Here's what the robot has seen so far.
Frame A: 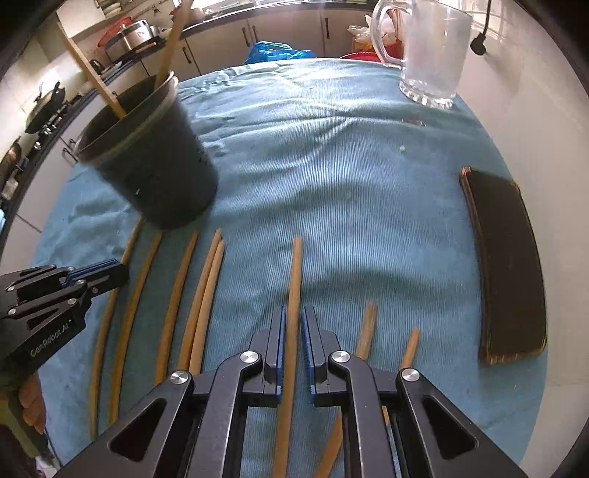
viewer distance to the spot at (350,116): 18.9 cm
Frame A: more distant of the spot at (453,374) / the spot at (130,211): the spot at (130,211)
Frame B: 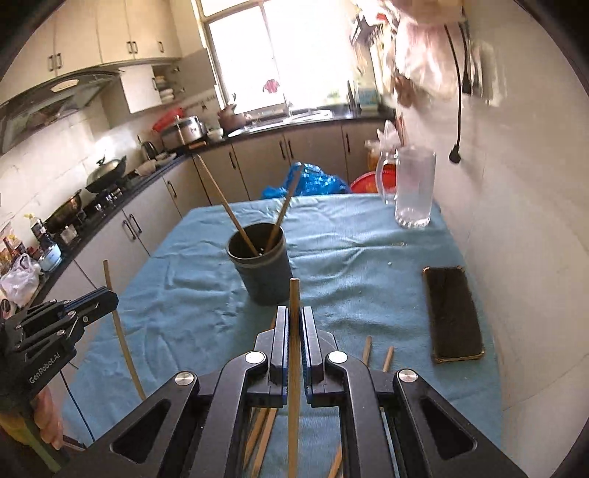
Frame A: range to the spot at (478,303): 11.2 cm
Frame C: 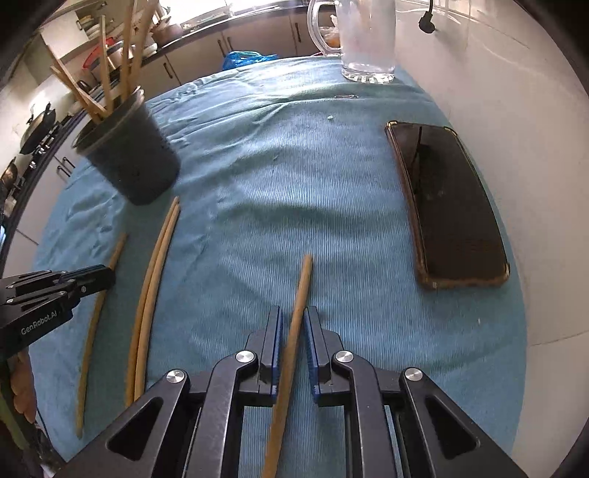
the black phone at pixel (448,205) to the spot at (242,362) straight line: 16.4 cm
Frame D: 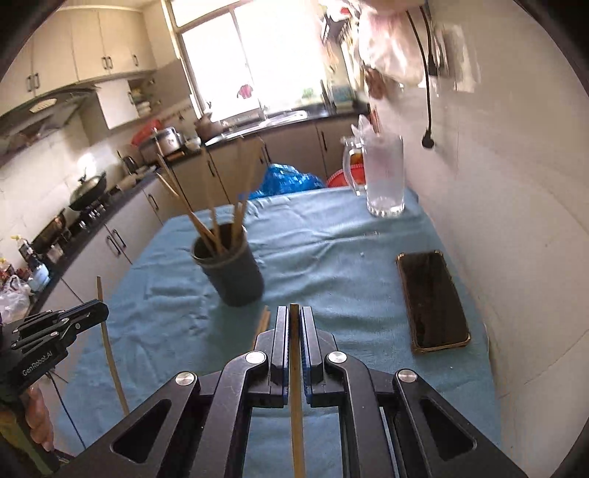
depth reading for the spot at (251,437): 18.2 cm
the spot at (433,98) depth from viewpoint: 38.0 cm
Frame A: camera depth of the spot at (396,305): 12.3 cm
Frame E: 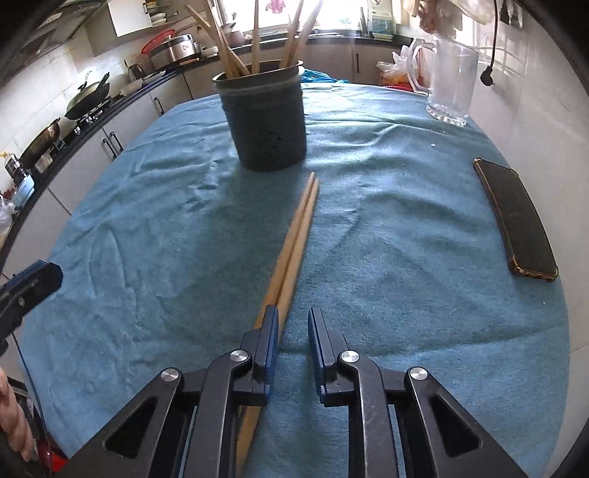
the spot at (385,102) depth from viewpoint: 29.9 cm
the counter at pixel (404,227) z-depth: 16.0 cm
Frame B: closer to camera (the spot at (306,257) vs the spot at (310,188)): the spot at (306,257)
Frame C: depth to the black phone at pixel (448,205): 13.3 cm
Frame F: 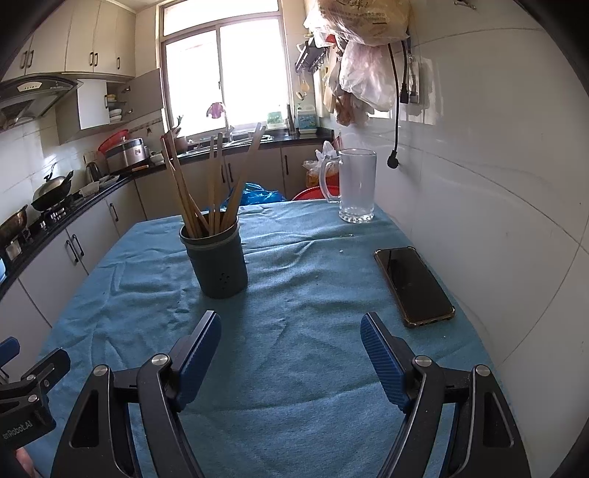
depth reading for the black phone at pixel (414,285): 28.9 cm
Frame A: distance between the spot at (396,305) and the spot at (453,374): 6.4 cm
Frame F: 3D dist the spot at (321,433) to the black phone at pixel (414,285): 23.2 cm
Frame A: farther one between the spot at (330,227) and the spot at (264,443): the spot at (330,227)
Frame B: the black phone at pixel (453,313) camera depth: 24.7 cm
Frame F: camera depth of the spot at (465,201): 35.0 cm
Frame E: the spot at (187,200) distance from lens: 20.9 cm
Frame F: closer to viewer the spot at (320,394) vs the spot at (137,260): the spot at (320,394)
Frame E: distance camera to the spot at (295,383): 11.3 cm
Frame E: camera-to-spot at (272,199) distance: 19.2 cm
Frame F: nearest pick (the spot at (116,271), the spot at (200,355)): the spot at (200,355)
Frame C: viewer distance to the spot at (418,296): 12.1 cm
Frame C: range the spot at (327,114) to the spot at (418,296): 19.7 cm
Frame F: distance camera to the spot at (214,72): 144.0 cm
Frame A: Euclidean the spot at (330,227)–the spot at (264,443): 14.6 cm
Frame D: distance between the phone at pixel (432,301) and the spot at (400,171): 24.0 cm
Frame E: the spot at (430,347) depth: 11.1 cm
